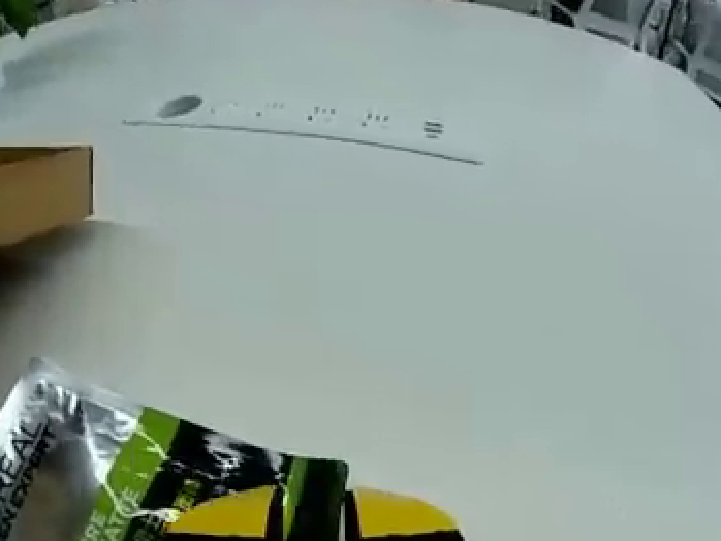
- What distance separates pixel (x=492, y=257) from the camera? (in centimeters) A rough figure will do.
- Pixel (x=492, y=257) sits about 22 centimeters away.
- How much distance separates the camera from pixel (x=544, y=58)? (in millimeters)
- Pixel (x=544, y=58) sits about 480 millimeters away.
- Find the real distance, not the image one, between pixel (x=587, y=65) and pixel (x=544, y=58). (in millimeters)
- Roughly 78 millimeters in a straight line.
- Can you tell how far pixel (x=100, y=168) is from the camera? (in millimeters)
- It's about 274 millimeters away.
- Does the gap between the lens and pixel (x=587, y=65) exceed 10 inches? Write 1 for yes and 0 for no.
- 1
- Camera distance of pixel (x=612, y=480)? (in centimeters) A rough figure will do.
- 14 centimeters, roughly.
